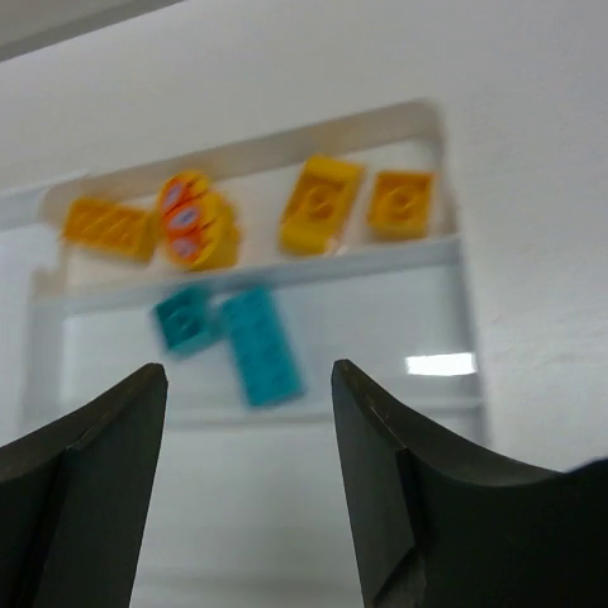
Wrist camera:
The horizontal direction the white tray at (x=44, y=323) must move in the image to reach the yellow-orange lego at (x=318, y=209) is right.
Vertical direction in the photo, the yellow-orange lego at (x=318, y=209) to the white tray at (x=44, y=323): down.
